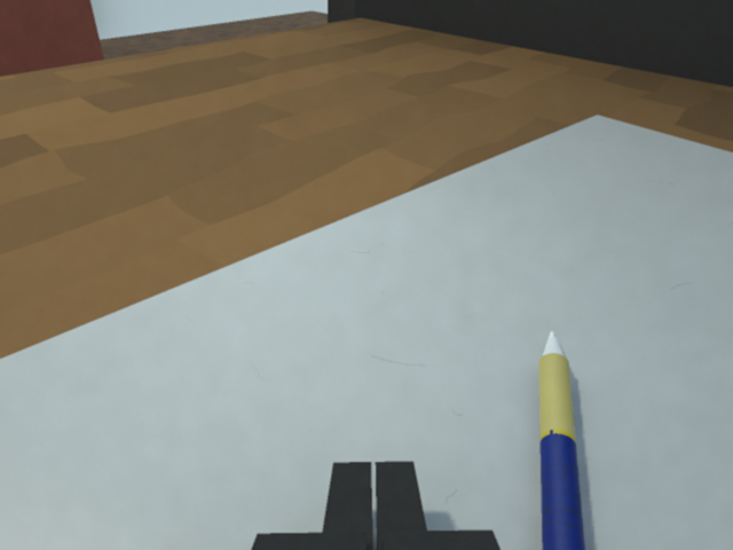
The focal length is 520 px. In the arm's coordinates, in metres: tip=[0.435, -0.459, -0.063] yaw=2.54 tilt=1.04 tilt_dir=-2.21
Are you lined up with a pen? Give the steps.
Pen: pixel (558, 454)
Going straight down, the gripper lands at: (372, 516)
Error right in the picture ≈ 0.051 m
Error up in the picture ≈ 0.013 m
Picture right, in the arm's axes = (cos(yaw), sin(yaw)) = (cos(2.54), sin(2.54)) = (-0.824, 0.566)
Picture up, in the arm's axes = (-sin(yaw), cos(yaw)) = (-0.566, -0.824)
Move = error right × picture right + error up × picture up = 0.051 × (-0.824, 0.566) + 0.013 × (-0.566, -0.824) = (-0.049, 0.018) m
Goal = tip + move = (0.435, -0.459) + (-0.049, 0.018) = (0.386, -0.441) m
Length of the move = √((-0.049)² + 0.018²) = 0.052 m
Lined up (within 0.02 m)? 0.052 ≥ 0.02, so no
